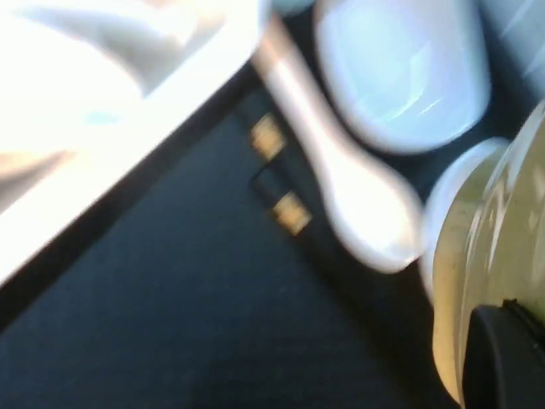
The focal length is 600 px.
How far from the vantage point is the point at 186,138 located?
334 mm

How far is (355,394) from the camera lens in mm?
358

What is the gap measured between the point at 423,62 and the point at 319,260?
147mm

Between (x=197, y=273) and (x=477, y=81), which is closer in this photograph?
(x=197, y=273)

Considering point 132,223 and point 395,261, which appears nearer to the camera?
point 132,223

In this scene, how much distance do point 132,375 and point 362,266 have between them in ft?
0.517

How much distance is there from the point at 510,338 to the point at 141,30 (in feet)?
0.799

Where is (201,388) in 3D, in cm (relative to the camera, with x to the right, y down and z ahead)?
(-3.6, 9.5, 31.1)

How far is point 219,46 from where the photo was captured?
318 mm

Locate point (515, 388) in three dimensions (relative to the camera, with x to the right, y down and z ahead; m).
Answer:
(0.032, 0.024, 0.076)

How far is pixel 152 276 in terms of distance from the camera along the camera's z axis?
0.311 meters

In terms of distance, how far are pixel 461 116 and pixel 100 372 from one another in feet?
0.875

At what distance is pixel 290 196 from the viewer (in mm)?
363

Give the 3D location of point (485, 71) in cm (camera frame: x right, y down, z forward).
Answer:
(14.7, -9.2, 40.6)

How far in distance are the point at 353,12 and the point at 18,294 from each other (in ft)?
0.818

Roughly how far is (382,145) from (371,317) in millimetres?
109

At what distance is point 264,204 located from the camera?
354mm

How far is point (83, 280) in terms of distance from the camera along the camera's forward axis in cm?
29.3

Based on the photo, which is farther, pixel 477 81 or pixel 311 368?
pixel 477 81

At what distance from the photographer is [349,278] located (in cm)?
37.4

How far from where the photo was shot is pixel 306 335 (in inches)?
13.80
